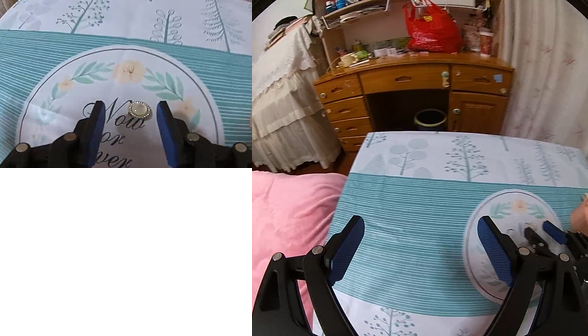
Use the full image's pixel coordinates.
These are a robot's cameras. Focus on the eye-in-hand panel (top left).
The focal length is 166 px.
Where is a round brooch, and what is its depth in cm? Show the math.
Location: (140, 110)
Edge pixels: (128, 108), (151, 112)
Apparent span = √((151 - 128)² + (112 - 108)²) = 23 px
Physical span ≈ 2.1 cm
Depth = focal length × physical span / apparent span = 166 × 2.1 / 23 = 15.2 cm
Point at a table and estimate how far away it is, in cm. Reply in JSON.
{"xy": [130, 11], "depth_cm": 24.0}
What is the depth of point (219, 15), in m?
0.220
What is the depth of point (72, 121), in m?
0.142
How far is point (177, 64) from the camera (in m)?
0.172
